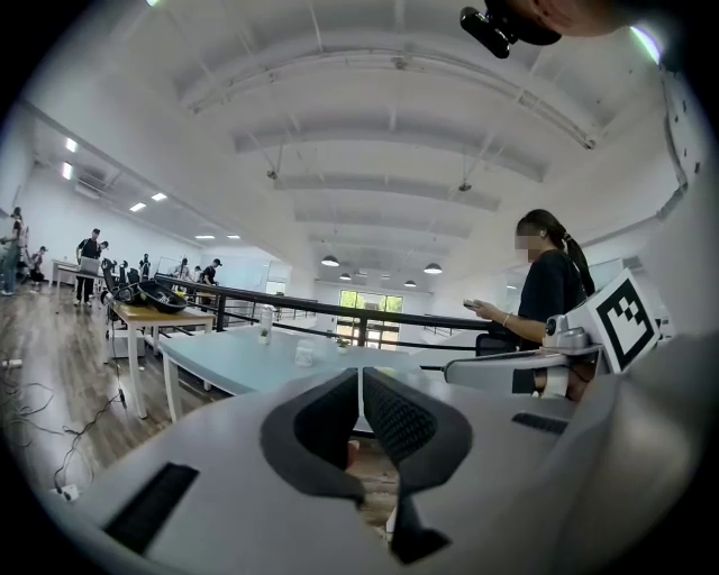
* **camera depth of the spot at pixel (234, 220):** 281 centimetres
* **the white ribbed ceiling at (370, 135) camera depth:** 208 centimetres
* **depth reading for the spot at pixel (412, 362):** 93 centimetres
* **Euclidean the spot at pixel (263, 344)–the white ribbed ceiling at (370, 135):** 301 centimetres
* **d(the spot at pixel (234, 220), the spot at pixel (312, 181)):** 198 centimetres
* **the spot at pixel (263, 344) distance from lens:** 84 centimetres
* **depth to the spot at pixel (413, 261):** 660 centimetres
